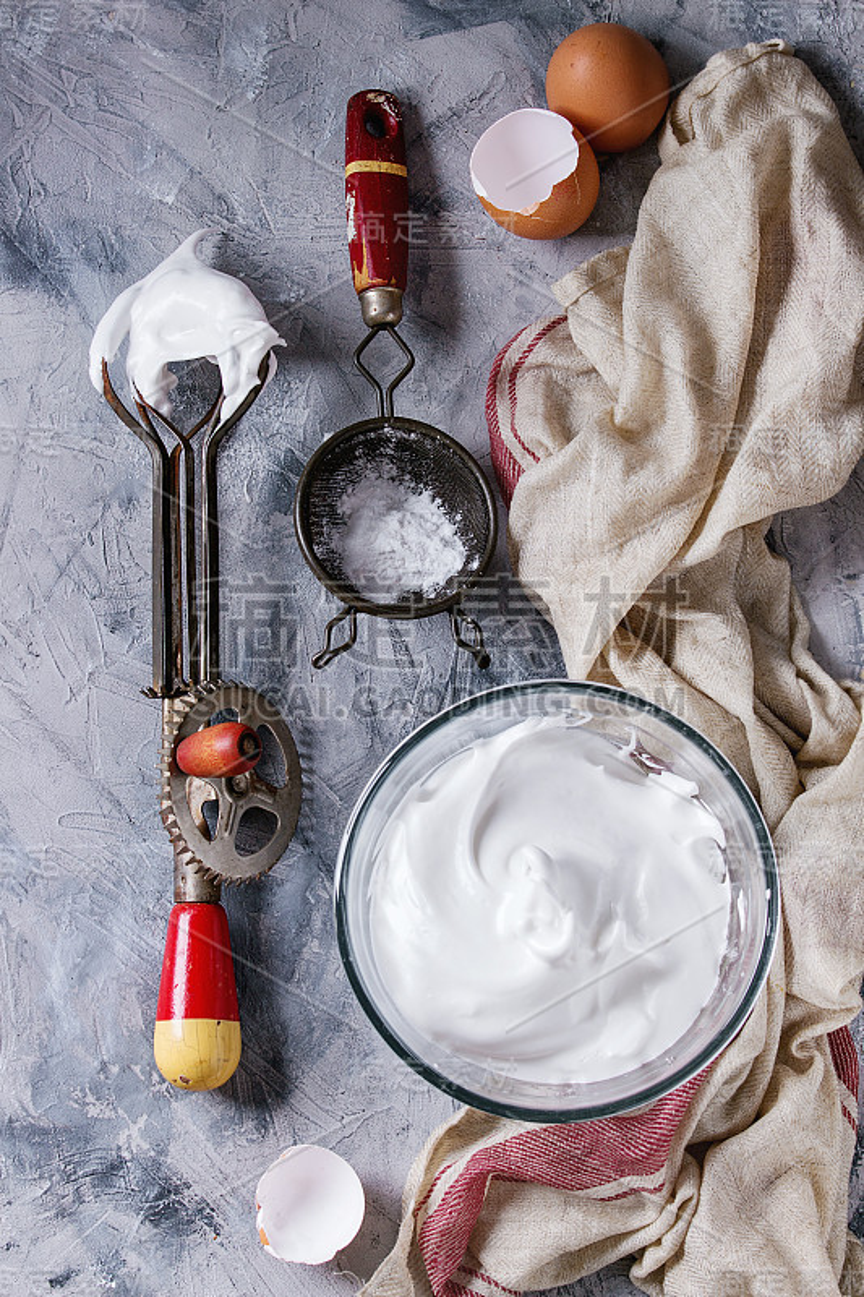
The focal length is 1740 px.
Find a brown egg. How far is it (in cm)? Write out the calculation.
Position in the image: (608, 85)
Opposite edges: (574, 31), (644, 140)
Size in the image = √((644 - 574)² + (140 - 31)²) = 130 px
Real size ≈ 5.1 cm
Depth = focal length × real size / size in the image = 1740 × 5.1 / 130 = 68.3 cm
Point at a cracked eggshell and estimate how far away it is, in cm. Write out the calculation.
Position in the image: (535, 174)
Opposite edges: (495, 122), (577, 227)
Size in the image = √((577 - 495)² + (227 - 122)²) = 133 px
Real size ≈ 5.3 cm
Depth = focal length × real size / size in the image = 1740 × 5.3 / 133 = 69.3 cm
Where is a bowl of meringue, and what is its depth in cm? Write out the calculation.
Position in the image: (556, 900)
Opposite edges: (342, 838), (767, 965)
Size in the image = √((767 - 342)² + (965 - 838)²) = 444 px
Real size ≈ 15.7 cm
Depth = focal length × real size / size in the image = 1740 × 15.7 / 444 = 61.5 cm
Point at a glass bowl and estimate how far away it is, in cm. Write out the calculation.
Position in the image: (621, 731)
Opposite edges: (423, 725), (709, 1062)
Size in the image = √((709 - 423)² + (1062 - 725)²) = 442 px
Real size ≈ 15.9 cm
Depth = focal length × real size / size in the image = 1740 × 15.9 / 442 = 62.6 cm
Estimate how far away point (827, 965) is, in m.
0.651
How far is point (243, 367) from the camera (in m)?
0.674
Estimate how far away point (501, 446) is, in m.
0.694
